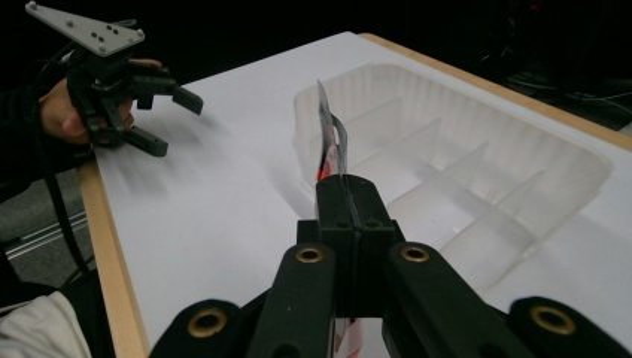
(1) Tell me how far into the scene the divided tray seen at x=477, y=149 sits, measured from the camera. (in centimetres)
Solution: 29.2
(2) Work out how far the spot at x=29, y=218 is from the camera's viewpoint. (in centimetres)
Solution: 129.9
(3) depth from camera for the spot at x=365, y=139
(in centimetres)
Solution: 36.4
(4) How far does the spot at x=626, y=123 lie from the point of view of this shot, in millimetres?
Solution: 1456
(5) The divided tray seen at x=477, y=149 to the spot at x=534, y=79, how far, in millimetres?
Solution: 1879
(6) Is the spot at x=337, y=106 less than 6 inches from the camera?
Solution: no
